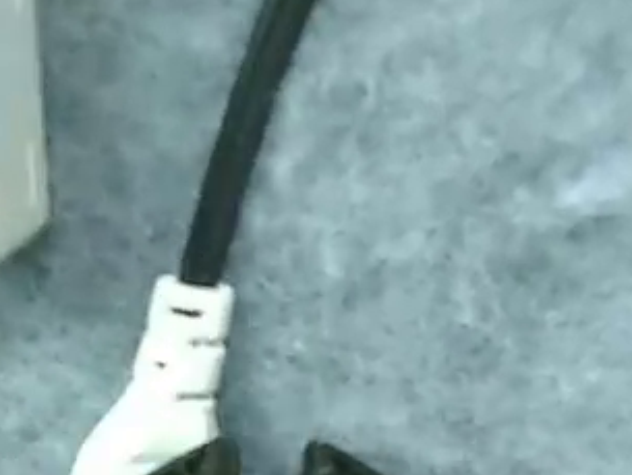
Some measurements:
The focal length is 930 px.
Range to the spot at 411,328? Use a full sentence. Measured from the camera, the spot at 411,328 is 4.7 inches away.
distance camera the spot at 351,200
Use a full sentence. The distance between the lens and the spot at 351,200 is 4.5 inches.
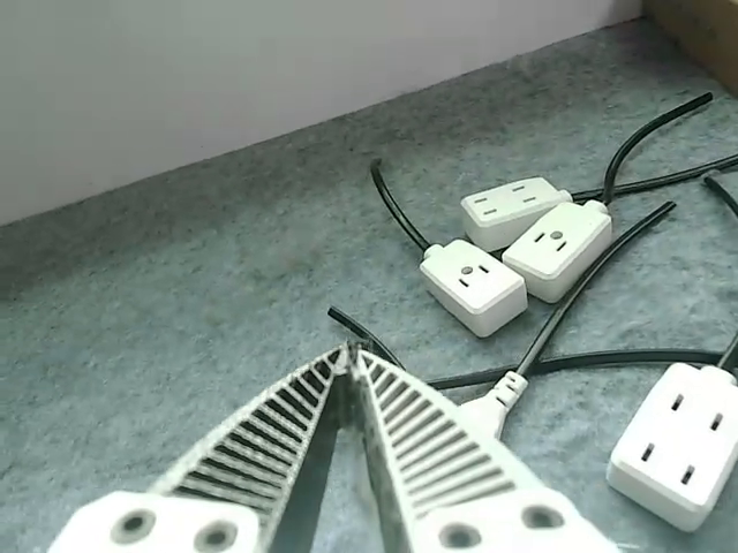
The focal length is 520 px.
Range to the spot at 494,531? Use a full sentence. Measured from the camera, the spot at 494,531 is 2.8 inches away.
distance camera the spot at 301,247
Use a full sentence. The distance between the lens and the spot at 301,247 is 13.0 inches.
